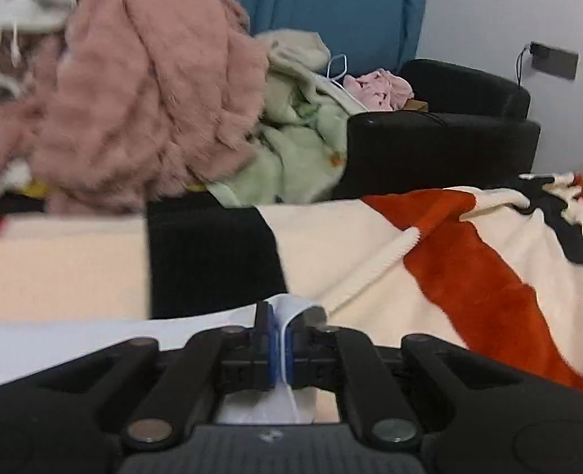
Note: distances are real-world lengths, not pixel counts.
Question: Measure the straight-line distance from point (188, 204) to point (239, 40).
Answer: ~362 mm

Question: Tell me how far into the scene point (239, 40) sits, measured from the camera.
Answer: ~810 mm

Question: What's the distance to point (35, 65) from the camera position?
Answer: ~673 mm

